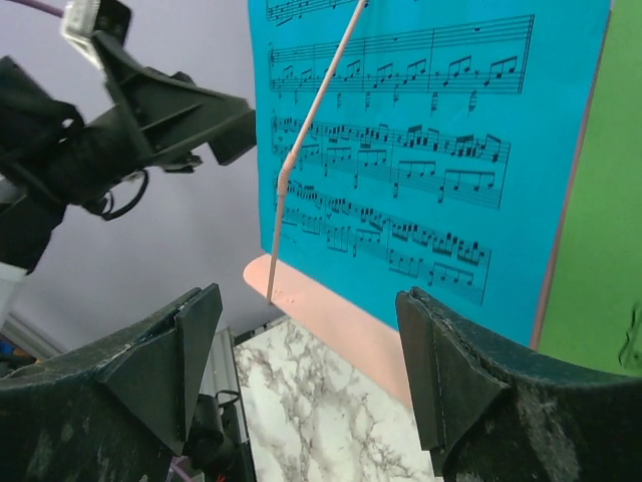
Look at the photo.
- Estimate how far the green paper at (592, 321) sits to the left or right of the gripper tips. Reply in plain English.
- Relative to the jaws, the side-to-side position of the green paper at (592, 321) is 93 millimeters right.
